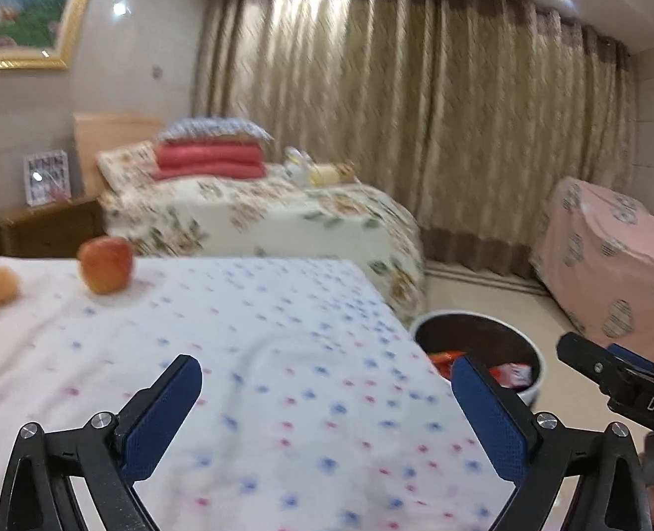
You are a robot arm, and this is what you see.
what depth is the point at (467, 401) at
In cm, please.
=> 8.9 cm
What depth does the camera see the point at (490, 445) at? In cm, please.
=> 6.9 cm
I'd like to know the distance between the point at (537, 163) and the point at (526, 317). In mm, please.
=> 1029 mm
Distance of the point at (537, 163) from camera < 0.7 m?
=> No
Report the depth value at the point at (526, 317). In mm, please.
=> 1450 mm
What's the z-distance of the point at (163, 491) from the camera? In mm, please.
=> 133 mm
